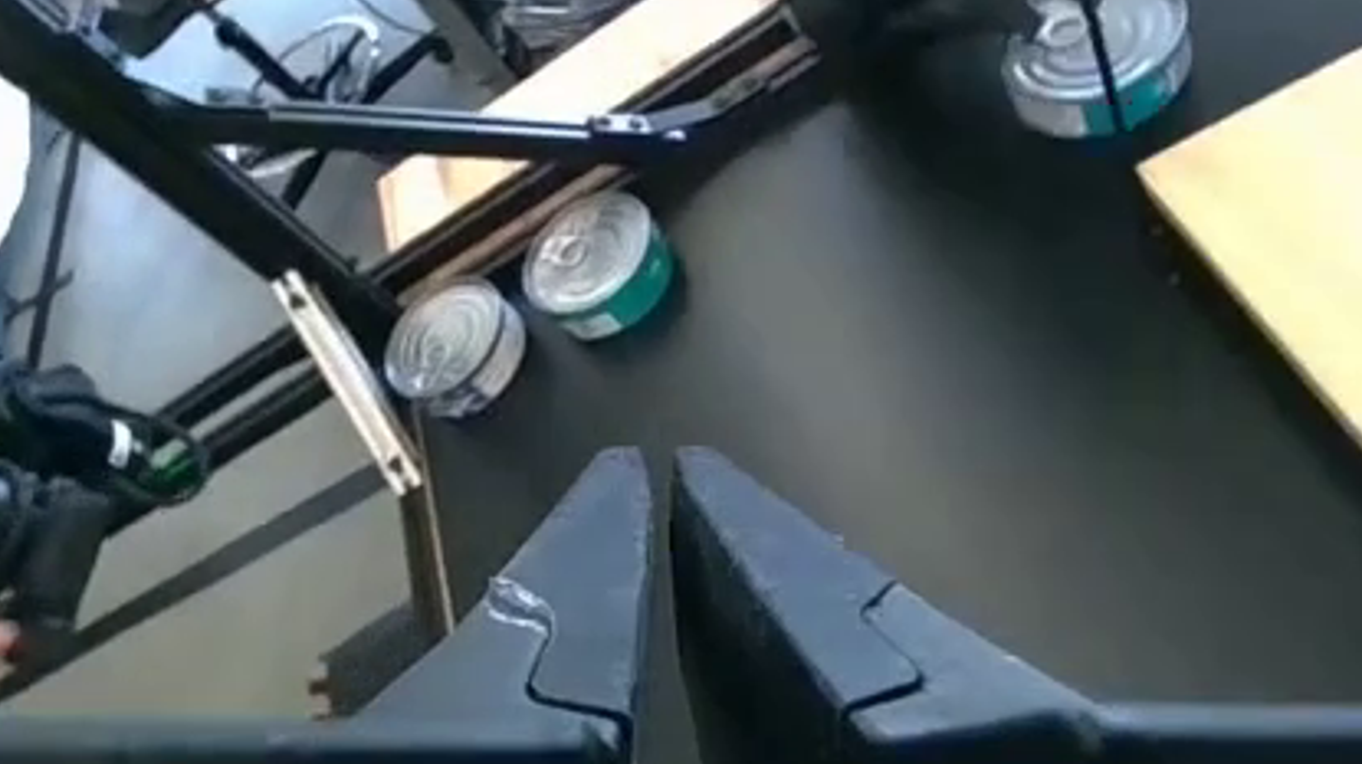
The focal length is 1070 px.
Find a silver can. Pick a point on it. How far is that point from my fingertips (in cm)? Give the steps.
Where the fingertips would meet: at (676, 509), depth ≈ 10.9 cm
Silver can: at (454, 355), depth ≈ 64.5 cm
Forward = object depth - fingertip depth = 64.5 - 10.9 = 53.6 cm
Right of the fingertips ≈ -8.2 cm
Down from the fingertips ≈ -0.2 cm
Total distance = √(forward² + right² + down²) = √(53.6² + (-8.2)² + (-0.2)²) = 54.2 cm
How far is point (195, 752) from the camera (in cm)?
3.3
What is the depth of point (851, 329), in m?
0.54
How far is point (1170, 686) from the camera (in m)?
0.39
